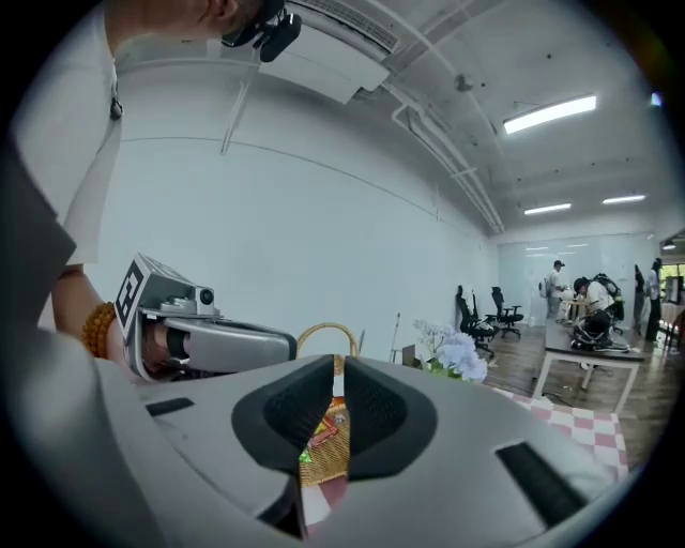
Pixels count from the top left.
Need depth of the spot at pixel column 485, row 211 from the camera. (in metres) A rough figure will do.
2.41 metres from the camera.

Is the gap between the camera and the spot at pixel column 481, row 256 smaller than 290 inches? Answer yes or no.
yes

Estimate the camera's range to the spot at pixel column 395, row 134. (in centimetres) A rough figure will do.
Its depth is about 165 centimetres.

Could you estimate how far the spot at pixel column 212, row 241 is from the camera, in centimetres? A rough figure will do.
It's roughly 81 centimetres from the lens.

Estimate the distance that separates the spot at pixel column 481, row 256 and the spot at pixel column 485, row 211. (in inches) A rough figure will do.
About 44 inches apart.

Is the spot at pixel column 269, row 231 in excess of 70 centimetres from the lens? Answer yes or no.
yes

